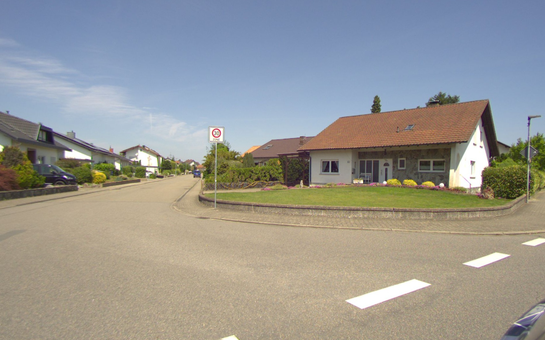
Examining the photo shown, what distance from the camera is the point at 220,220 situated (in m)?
9.86

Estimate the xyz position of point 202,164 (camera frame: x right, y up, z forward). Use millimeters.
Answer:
(-11025, 842, 48340)

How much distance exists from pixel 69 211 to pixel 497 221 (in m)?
15.0

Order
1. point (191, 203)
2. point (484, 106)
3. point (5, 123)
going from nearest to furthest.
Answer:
point (191, 203) → point (484, 106) → point (5, 123)

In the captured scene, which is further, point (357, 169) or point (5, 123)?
point (5, 123)

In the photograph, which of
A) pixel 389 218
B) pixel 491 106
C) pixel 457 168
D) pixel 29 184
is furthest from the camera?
pixel 491 106

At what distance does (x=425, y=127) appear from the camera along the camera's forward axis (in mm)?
24350

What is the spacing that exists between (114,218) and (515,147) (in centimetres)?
4939

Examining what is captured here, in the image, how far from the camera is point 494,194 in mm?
17915

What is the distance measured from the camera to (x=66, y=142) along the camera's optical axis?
48.3 m

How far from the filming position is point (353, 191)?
2016 centimetres

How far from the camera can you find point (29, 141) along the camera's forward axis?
30381 millimetres

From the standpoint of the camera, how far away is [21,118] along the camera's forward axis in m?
33.2

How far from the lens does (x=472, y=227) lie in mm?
8727

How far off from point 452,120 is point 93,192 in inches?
1089

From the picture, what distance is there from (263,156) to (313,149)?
19385mm

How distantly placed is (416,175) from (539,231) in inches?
642

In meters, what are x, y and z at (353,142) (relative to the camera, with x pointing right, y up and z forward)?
(7.08, 2.30, 26.57)

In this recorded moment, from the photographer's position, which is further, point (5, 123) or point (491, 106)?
point (5, 123)

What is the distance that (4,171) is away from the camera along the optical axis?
1785 centimetres

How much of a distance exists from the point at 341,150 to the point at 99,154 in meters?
46.3

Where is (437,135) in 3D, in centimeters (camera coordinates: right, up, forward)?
(1205, 240, 2218)

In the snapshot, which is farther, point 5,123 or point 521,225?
point 5,123
